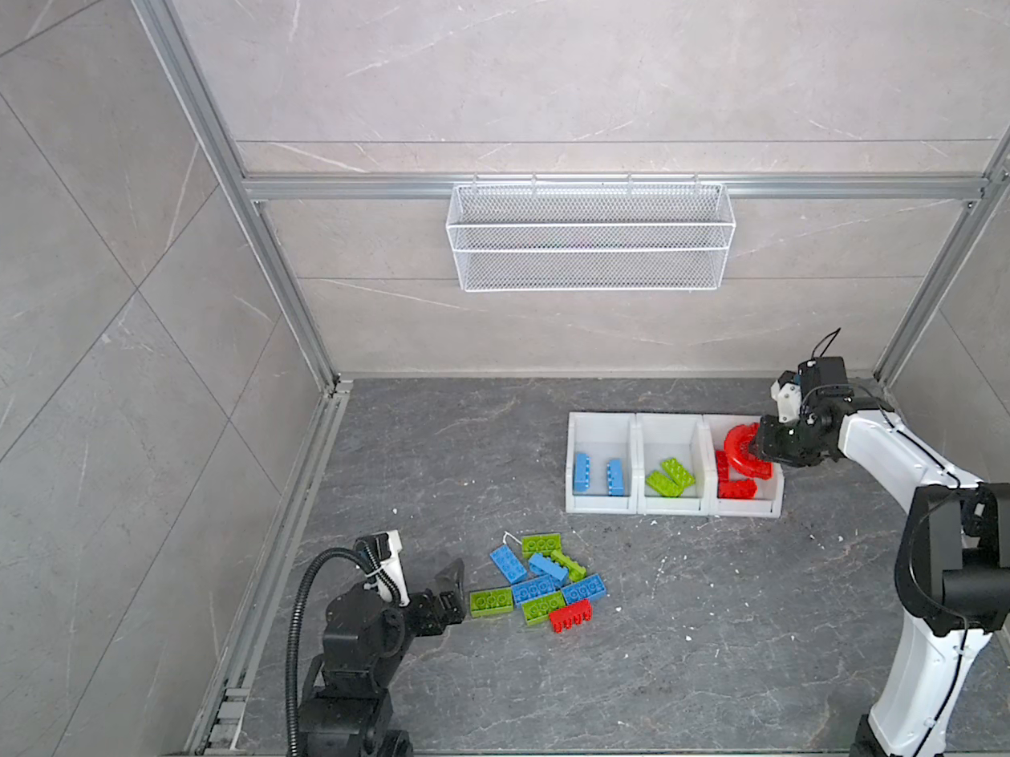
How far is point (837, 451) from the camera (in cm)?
73.6
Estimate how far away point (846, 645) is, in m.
0.877
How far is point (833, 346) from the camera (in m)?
1.230
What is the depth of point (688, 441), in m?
1.106
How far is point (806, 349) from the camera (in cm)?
122.6
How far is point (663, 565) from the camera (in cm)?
95.9
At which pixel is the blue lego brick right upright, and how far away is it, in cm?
(582, 462), 105.1 cm
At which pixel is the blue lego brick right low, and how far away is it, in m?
(616, 478), 1.031 m
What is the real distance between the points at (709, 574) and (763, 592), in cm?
8.7
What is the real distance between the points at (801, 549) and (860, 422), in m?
0.359
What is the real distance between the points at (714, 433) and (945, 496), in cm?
53.1
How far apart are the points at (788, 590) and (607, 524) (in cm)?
31.0
